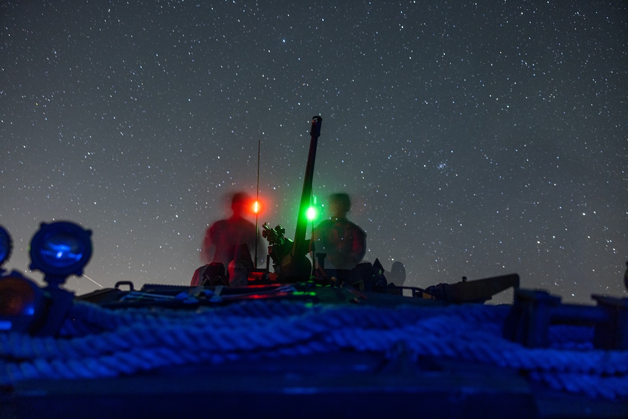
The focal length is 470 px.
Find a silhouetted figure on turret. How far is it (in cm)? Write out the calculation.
Pixel: (229, 246)
Edge pixels: (213, 284), (246, 194)
Size in pixels = sqrt((246 - 213)**2 + (284 - 194)**2) = 96 px
Actual size ~ 94.5 cm
Depth = focal length * actual size / size in pixels = 470 * 94.5 / 96 = 462.7 cm
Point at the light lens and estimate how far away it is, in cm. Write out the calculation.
Pixel: (61, 249)
Edge pixels: (30, 255), (91, 243)
Size in pixels = sqrt((91 - 30)**2 + (255 - 243)**2) = 62 px
Actual size ~ 20.7 cm
Depth = focal length * actual size / size in pixels = 470 * 20.7 / 62 = 156.9 cm
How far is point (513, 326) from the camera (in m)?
1.57
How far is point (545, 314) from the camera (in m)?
1.51
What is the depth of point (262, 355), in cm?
147.0
